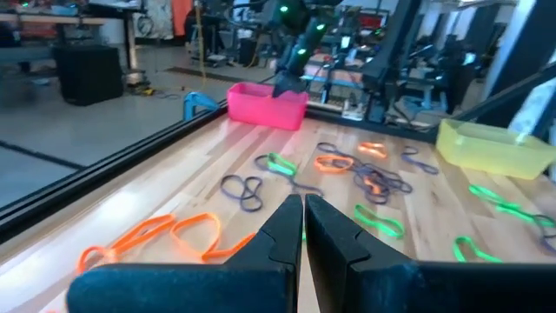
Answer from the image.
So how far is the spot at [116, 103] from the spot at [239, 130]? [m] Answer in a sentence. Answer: distance from the spot at [116, 103] to the spot at [239, 130] is roughly 3.28 m
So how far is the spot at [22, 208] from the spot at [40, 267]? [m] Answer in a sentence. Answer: distance from the spot at [22, 208] to the spot at [40, 267] is roughly 0.08 m
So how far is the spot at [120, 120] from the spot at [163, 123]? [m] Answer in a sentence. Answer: distance from the spot at [120, 120] to the spot at [163, 123] is roughly 0.43 m
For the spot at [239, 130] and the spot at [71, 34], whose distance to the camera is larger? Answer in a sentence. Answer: Of the spot at [239, 130] and the spot at [71, 34], the camera is farther from the spot at [71, 34].
